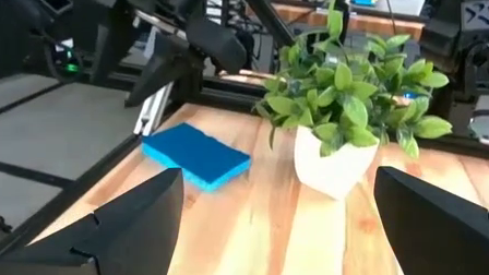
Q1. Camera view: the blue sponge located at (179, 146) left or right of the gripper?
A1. Left.

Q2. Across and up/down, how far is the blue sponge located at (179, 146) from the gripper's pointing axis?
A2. Left by 9.1 centimetres, then down by 10.1 centimetres.

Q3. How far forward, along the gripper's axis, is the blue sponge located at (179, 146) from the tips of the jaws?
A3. 25.5 centimetres.

